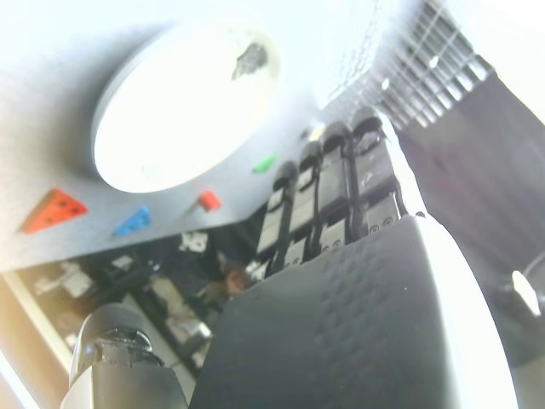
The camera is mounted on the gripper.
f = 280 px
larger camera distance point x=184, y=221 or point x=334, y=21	Point x=184, y=221.
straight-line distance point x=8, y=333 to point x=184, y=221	33 centimeters.
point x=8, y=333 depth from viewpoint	44 centimeters.
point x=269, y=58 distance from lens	26 centimeters.
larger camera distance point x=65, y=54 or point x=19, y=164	Point x=19, y=164.
